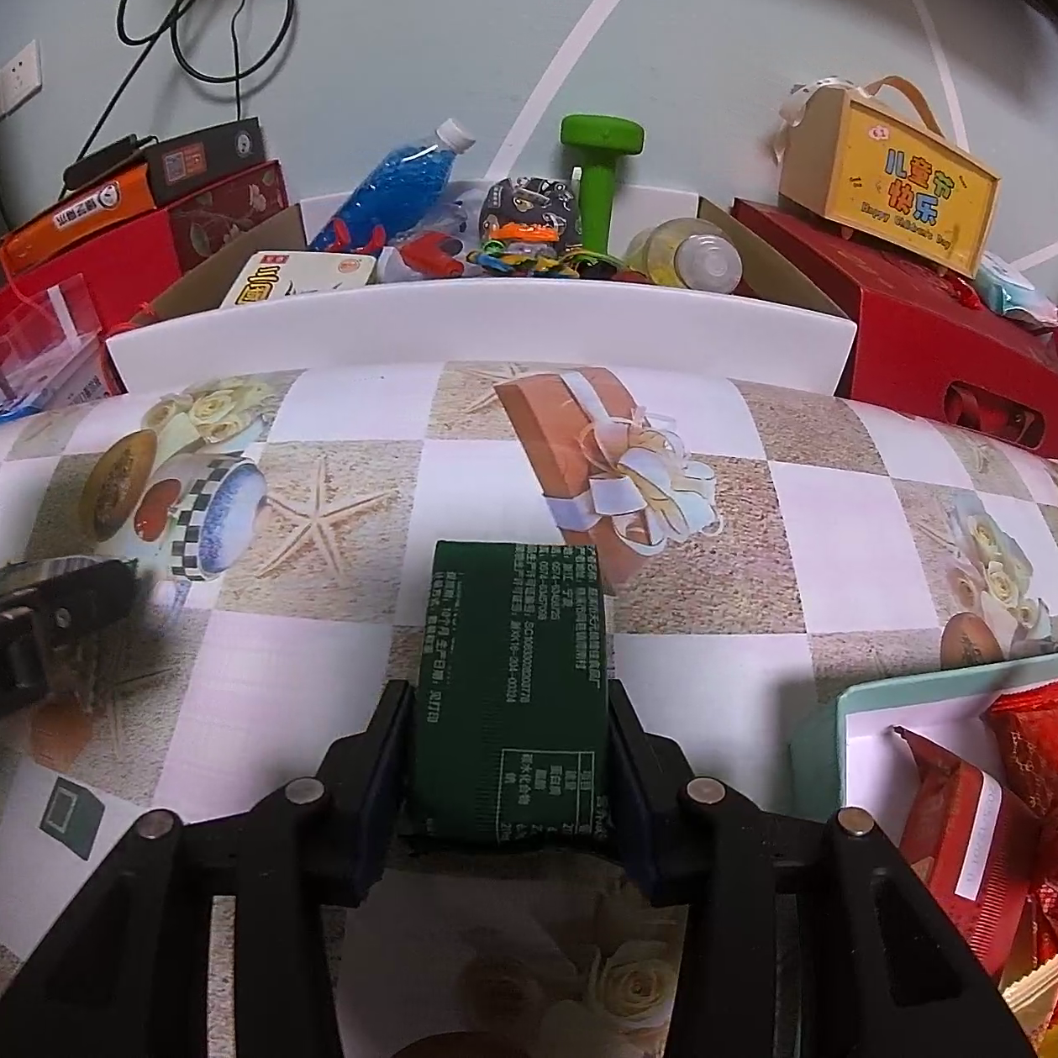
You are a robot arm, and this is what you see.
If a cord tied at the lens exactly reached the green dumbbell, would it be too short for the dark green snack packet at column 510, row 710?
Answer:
No
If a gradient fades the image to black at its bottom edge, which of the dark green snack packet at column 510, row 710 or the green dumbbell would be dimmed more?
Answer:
The dark green snack packet
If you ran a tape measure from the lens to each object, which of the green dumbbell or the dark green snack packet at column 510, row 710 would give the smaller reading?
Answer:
The dark green snack packet
